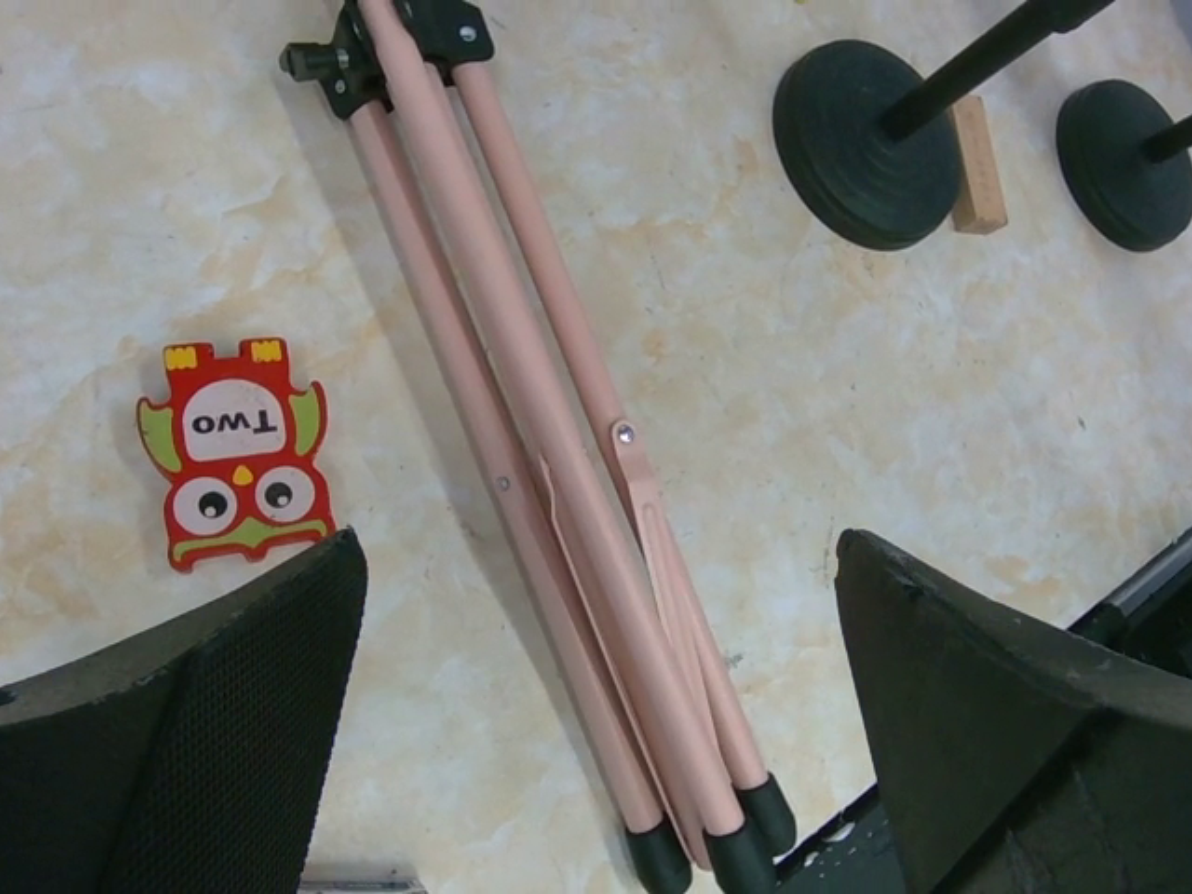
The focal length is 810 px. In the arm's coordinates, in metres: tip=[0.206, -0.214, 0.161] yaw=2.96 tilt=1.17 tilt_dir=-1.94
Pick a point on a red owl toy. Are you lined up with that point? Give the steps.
Red owl toy: at (235, 436)
Where the gripper would land if it went straight down: (432, 603)
Gap right in the image: about -0.069 m
Gap up in the image: about 0.047 m
Image right, in the arm's axes = (cos(yaw), sin(yaw)) = (cos(2.96), sin(2.96)) = (-0.984, 0.181)
Image up, in the arm's axes = (-sin(yaw), cos(yaw)) = (-0.181, -0.984)
Move = gap right * image right + gap up * image up = -0.069 * (-0.984, 0.181) + 0.047 * (-0.181, -0.984) = (0.059, -0.059) m
Goal = tip + move = (0.206, -0.214) + (0.059, -0.059) = (0.265, -0.273) m
Distance to move = sqrt(0.059^2 + (-0.059)^2) = 0.083 m
Lined up (within 0.02 m)? 0.083 >= 0.02, so no
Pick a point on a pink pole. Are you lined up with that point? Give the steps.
Pink pole: at (520, 352)
Where the gripper would land if it went straight down: (432, 603)
Gap right in the image: about 0.012 m
Gap up in the image: about 0.076 m
Image right, in the arm's axes = (cos(yaw), sin(yaw)) = (cos(2.96), sin(2.96)) = (-0.984, 0.181)
Image up, in the arm's axes = (-sin(yaw), cos(yaw)) = (-0.181, -0.984)
Move = gap right * image right + gap up * image up = 0.012 * (-0.984, 0.181) + 0.076 * (-0.181, -0.984) = (-0.026, -0.073) m
Goal = tip + move = (0.206, -0.214) + (-0.026, -0.073) = (0.180, -0.287) m
Distance to move = sqrt((-0.026)^2 + (-0.073)^2) = 0.077 m
Lined up (within 0.02 m)? 0.077 >= 0.02, so no
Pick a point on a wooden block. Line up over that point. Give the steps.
Wooden block: at (980, 203)
Where the gripper would land if it went straight down: (432, 603)
Gap right in the image: about 0.272 m
Gap up in the image: about 0.215 m
Image right, in the arm's axes = (cos(yaw), sin(yaw)) = (cos(2.96), sin(2.96)) = (-0.984, 0.181)
Image up, in the arm's axes = (-sin(yaw), cos(yaw)) = (-0.181, -0.984)
Move = gap right * image right + gap up * image up = 0.272 * (-0.984, 0.181) + 0.215 * (-0.181, -0.984) = (-0.307, -0.162) m
Goal = tip + move = (0.206, -0.214) + (-0.307, -0.162) = (-0.101, -0.376) m
Distance to move = sqrt((-0.307)^2 + (-0.162)^2) = 0.347 m
Lined up to begin with (within 0.02 m)? 0.347 >= 0.02, so no
